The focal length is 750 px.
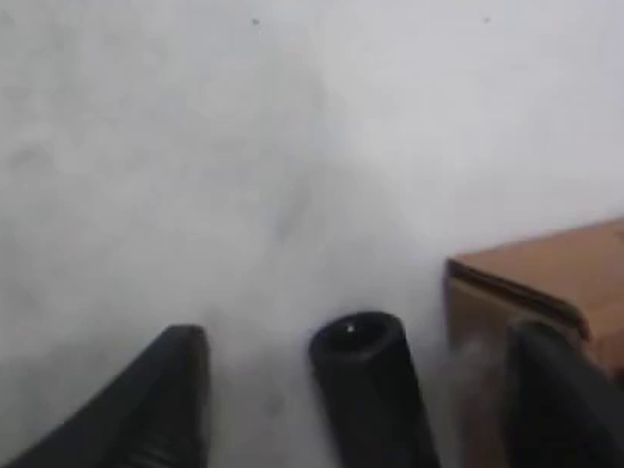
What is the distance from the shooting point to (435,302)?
0.16m

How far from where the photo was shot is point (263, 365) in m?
0.15

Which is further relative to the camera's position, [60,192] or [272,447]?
[272,447]

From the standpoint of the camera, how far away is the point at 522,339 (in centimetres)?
11.0

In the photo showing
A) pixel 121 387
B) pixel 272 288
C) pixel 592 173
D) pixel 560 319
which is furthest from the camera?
pixel 592 173

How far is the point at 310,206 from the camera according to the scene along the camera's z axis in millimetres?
143

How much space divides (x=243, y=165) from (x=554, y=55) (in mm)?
73

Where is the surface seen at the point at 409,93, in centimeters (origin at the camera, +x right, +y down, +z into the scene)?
(1.9, -2.8, 14.6)

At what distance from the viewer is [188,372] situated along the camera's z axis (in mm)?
107

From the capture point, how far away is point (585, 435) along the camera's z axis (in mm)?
88

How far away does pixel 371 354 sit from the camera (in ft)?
0.43

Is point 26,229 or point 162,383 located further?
point 26,229

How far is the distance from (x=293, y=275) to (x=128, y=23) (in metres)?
0.05

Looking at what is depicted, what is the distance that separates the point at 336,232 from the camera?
0.15m

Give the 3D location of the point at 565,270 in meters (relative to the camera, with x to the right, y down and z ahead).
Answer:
(0.045, 0.007, 0.132)

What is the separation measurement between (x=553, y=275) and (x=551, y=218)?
35 mm

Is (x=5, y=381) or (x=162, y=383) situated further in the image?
(x=5, y=381)

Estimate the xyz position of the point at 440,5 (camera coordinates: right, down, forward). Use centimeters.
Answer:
(2.5, -4.5, 14.4)

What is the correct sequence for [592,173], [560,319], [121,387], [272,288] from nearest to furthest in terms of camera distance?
[121,387], [560,319], [272,288], [592,173]

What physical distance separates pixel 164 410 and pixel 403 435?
55 millimetres

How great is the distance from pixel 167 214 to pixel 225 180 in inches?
0.46

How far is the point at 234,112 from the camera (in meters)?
0.13

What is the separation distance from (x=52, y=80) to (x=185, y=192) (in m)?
0.03
